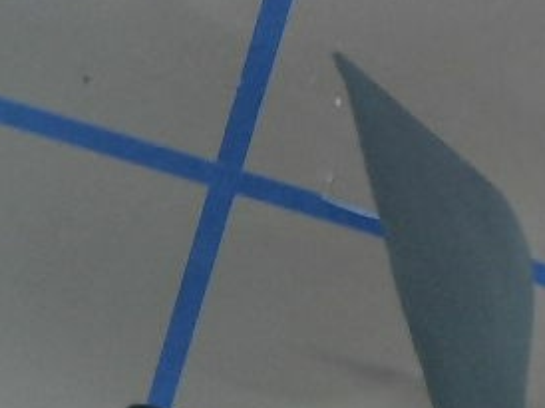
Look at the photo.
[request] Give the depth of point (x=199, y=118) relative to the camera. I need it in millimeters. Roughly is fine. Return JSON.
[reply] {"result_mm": 346}
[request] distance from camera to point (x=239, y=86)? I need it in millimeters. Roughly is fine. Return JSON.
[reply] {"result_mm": 341}
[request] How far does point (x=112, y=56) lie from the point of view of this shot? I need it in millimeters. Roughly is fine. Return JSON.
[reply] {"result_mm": 341}
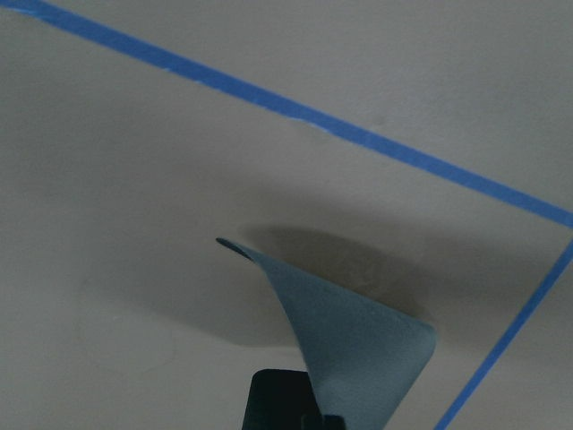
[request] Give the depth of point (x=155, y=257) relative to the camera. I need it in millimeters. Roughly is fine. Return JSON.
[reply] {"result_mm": 270}
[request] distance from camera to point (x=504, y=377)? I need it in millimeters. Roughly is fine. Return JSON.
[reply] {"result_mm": 338}
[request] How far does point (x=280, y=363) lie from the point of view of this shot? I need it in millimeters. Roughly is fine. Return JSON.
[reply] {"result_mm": 316}
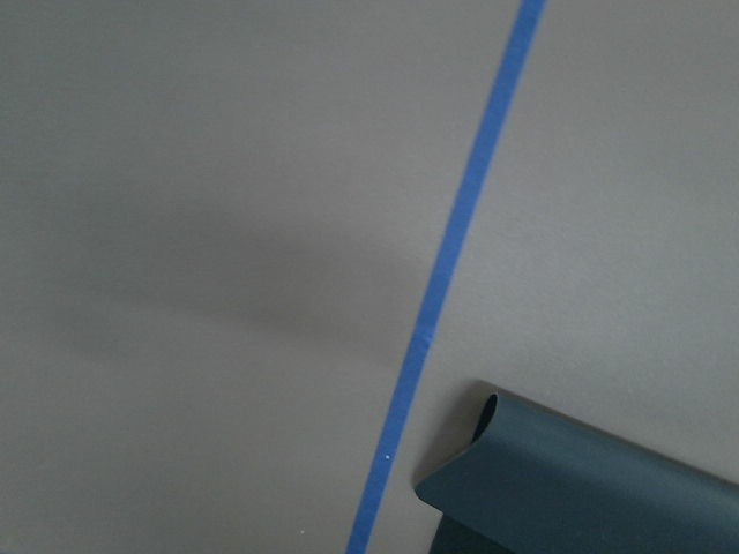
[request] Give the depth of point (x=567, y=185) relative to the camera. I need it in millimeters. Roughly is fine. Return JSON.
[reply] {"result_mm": 244}
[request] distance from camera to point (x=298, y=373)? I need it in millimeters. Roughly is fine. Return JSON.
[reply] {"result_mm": 253}
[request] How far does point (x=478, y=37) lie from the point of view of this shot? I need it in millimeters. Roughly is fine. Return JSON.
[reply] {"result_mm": 227}
